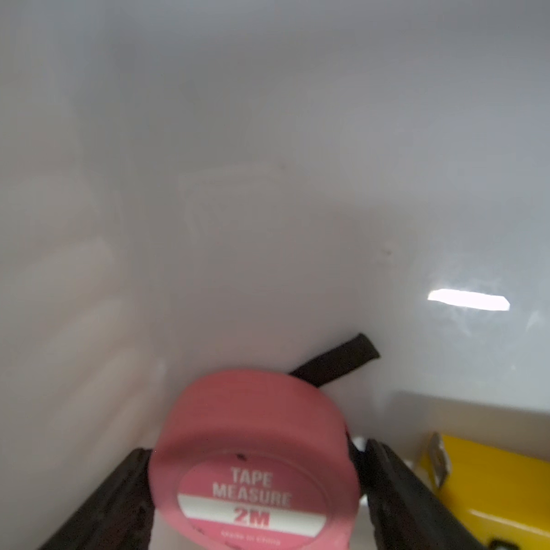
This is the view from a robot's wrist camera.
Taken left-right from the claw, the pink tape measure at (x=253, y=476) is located 0.002 m left.
